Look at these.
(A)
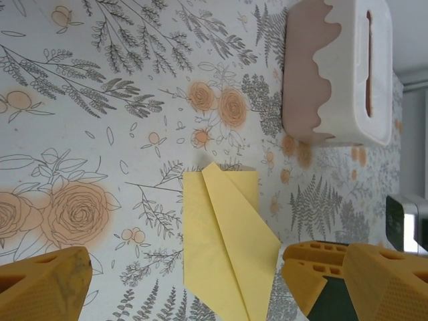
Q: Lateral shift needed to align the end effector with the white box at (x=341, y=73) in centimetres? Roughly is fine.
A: The sideways correction needed to align the end effector with the white box at (x=341, y=73) is 13 centimeters right.
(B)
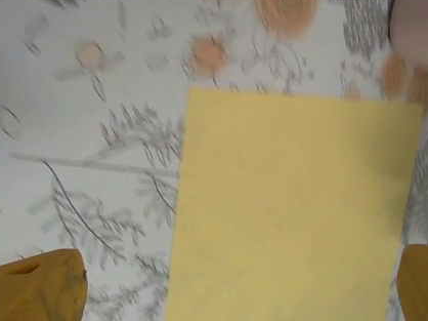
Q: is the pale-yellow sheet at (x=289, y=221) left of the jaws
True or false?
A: False
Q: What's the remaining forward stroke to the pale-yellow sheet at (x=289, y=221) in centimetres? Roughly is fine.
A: Only counting the approach direction, the pale-yellow sheet at (x=289, y=221) is forward of the fingertip plane by 10 centimeters.
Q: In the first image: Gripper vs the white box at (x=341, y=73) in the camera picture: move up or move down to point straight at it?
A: As shown by the wrist cam, the gripper reaches the white box at (x=341, y=73) in aim by moving up.
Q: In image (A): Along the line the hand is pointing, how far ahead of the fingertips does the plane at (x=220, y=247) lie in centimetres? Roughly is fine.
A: Counting only the direction the gripper points, the plane at (x=220, y=247) is ahead of the jaw tips by 12 centimeters.
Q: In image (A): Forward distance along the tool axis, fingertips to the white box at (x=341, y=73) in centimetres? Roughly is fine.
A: Only counting the approach direction, the white box at (x=341, y=73) is forward of the fingertip plane by 22 centimeters.
